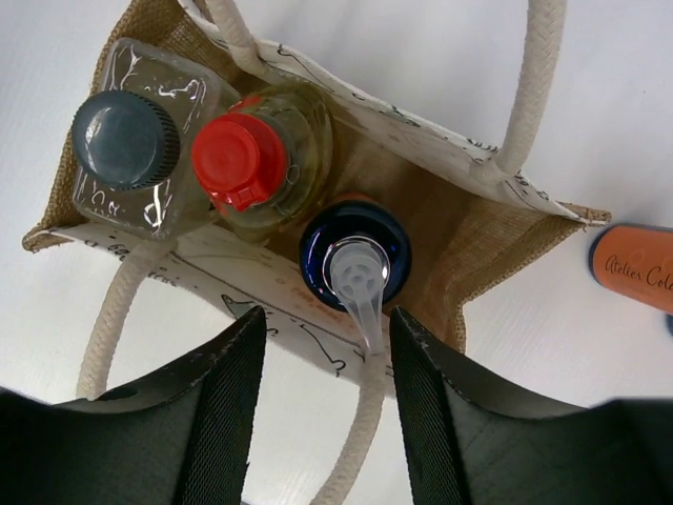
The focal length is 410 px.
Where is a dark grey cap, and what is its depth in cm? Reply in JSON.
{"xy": [126, 137], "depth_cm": 14.5}
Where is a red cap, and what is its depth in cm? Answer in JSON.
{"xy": [240, 160], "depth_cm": 12.2}
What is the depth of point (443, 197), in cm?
32.0
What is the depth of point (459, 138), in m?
0.167
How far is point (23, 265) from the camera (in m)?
0.339
